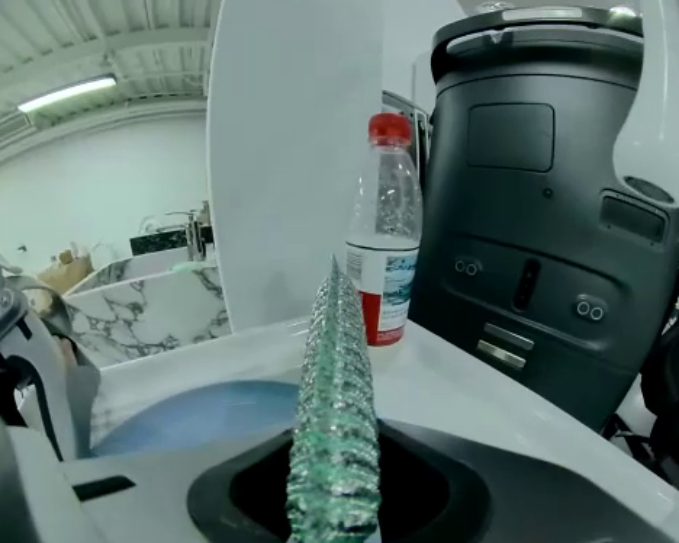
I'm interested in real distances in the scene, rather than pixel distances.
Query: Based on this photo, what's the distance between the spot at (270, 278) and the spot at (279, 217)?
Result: It comes to 8.3 centimetres.
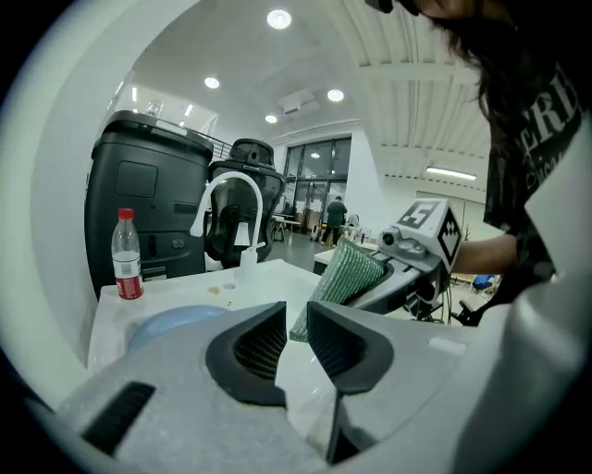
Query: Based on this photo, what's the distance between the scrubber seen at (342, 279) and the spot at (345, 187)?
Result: It comes to 551.9 centimetres.
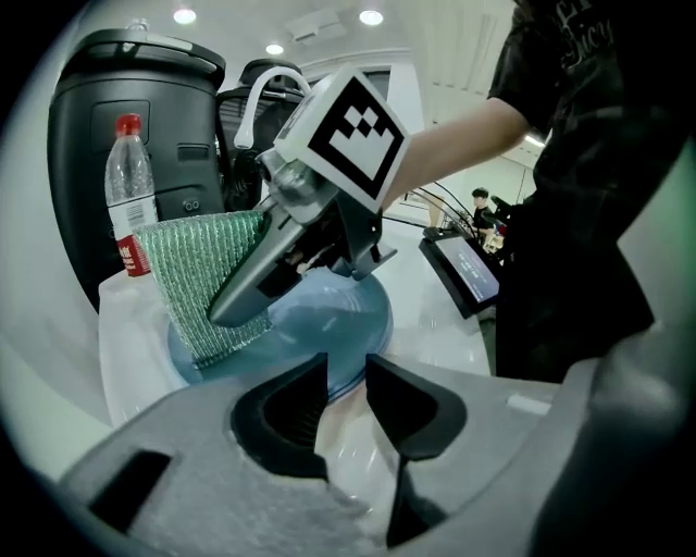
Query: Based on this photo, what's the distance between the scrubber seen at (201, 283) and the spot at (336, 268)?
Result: It comes to 11.7 centimetres.
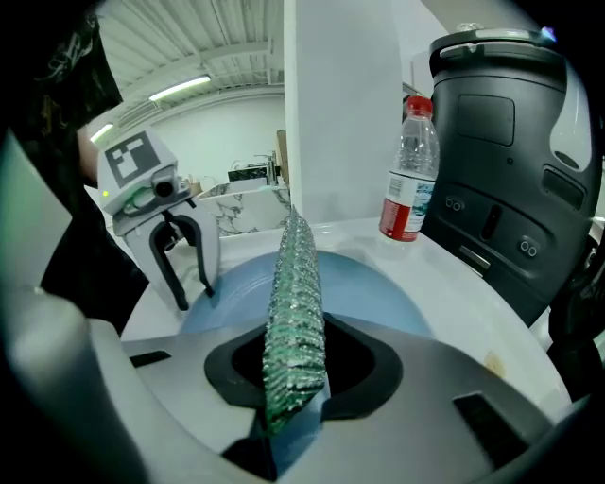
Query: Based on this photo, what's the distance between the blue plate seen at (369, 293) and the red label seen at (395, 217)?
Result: It comes to 10.8 centimetres.
